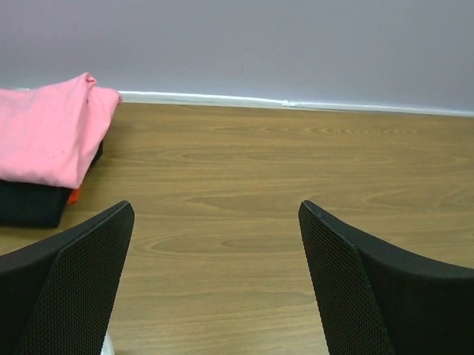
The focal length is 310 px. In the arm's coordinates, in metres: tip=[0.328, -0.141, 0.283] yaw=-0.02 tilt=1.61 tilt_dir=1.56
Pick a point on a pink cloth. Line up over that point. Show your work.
Pink cloth: pixel (39, 135)
Spot straight below the gripper: (192, 344)
Error right in the picture ≈ -0.229 m
Error up in the picture ≈ 0.228 m
Picture right, in the arm's axes = (cos(yaw), sin(yaw)) = (cos(-0.02), sin(-0.02)) = (1.000, -0.020)
Picture up, in the arm's axes = (-sin(yaw), cos(yaw)) = (0.020, 1.000)
Move = error right · picture right + error up · picture up = -0.229 · (1.000, -0.020) + 0.228 · (0.020, 1.000) = (-0.224, 0.233) m
Goal = tip + move = (0.328, -0.141) + (-0.224, 0.233) = (0.104, 0.092) m
Length of the move = √((-0.224)² + 0.233²) = 0.323 m
Lined up to begin with (within 0.02 m)? 0.323 ≥ 0.02, so no
